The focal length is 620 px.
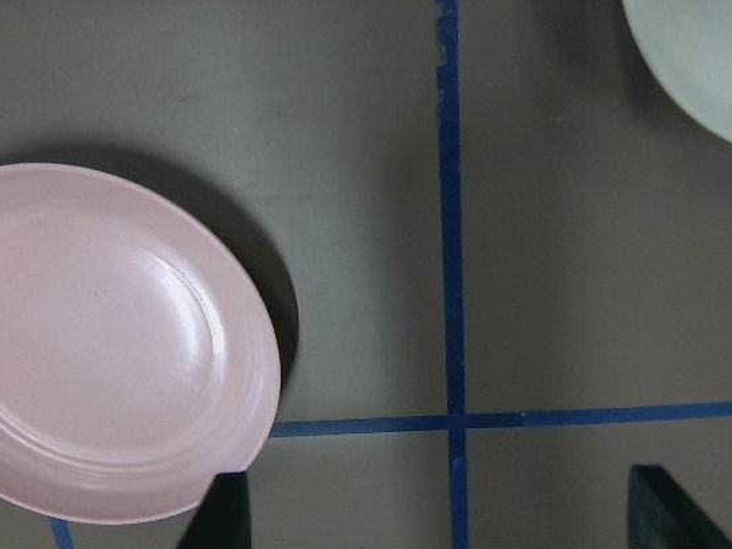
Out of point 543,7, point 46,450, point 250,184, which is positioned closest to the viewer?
point 543,7

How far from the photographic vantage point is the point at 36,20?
280mm

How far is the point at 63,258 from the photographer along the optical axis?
318mm

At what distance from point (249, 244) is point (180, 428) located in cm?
11.4

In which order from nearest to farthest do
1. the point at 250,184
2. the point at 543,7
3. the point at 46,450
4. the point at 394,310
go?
1. the point at 543,7
2. the point at 250,184
3. the point at 394,310
4. the point at 46,450

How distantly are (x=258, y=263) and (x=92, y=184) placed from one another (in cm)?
8.6

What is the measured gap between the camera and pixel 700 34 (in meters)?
0.262

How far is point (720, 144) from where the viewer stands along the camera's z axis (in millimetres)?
289

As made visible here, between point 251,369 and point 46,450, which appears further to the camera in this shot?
point 46,450

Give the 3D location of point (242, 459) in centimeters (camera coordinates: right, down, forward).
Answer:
(-6.6, 9.9, 33.9)

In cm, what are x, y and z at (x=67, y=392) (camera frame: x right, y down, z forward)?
(-16.3, 6.4, 34.7)

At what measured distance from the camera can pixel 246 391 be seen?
0.333 m

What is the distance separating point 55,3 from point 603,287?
293mm

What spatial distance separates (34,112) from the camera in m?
0.296

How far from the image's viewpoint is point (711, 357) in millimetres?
332

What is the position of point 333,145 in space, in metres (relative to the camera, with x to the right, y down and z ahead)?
(-0.015, -0.062, 0.296)

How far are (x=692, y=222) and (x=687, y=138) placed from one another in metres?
0.043

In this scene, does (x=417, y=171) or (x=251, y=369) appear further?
(x=251, y=369)

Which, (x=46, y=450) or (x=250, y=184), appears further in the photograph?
(x=46, y=450)

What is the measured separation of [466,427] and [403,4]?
0.225 meters

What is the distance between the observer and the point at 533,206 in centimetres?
30.4

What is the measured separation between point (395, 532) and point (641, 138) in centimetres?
26.5

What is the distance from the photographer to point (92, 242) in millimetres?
314
